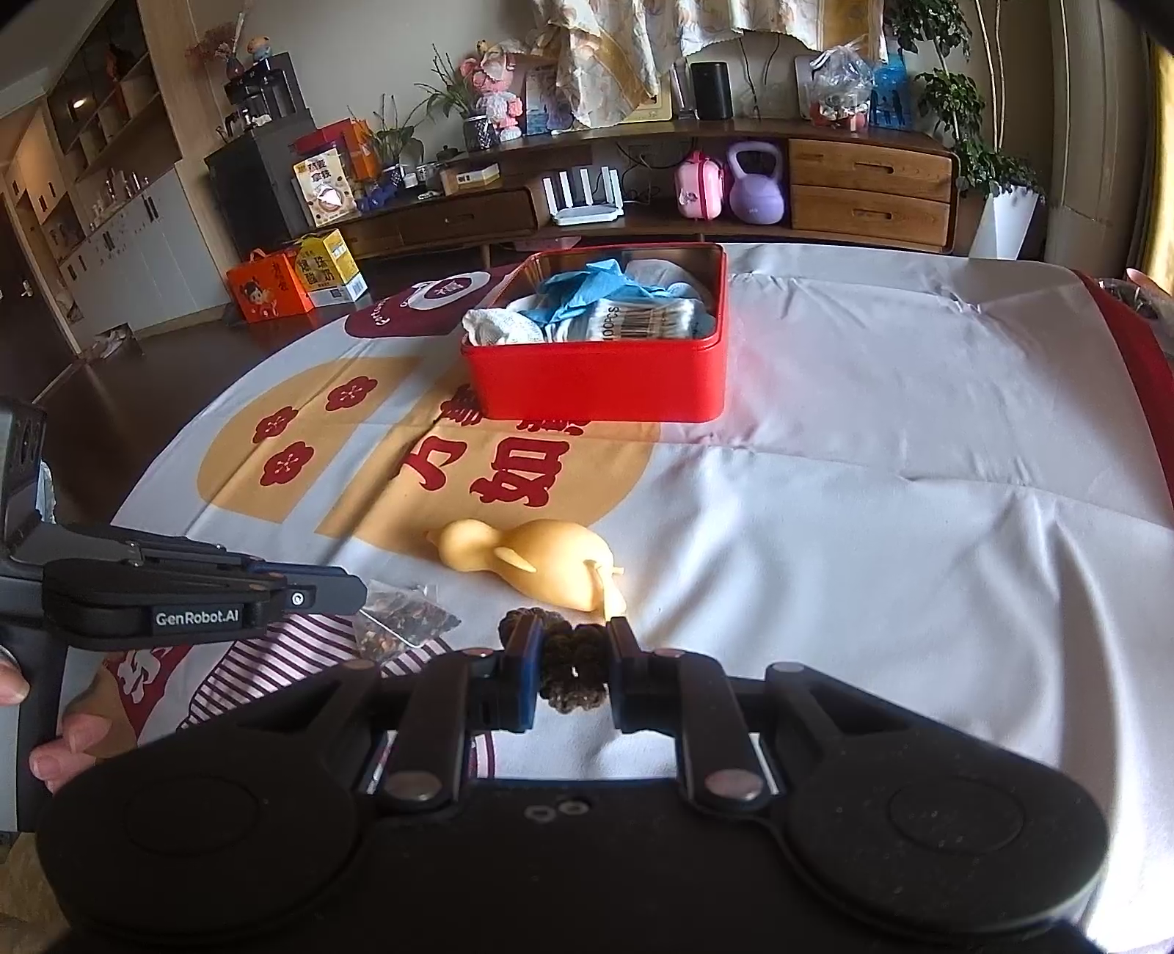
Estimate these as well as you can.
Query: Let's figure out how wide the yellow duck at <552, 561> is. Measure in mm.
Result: Just about 38mm.
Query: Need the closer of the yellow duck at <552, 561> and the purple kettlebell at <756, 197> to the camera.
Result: The yellow duck is closest.
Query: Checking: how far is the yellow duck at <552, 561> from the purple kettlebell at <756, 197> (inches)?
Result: Around 62.2in, point to point.
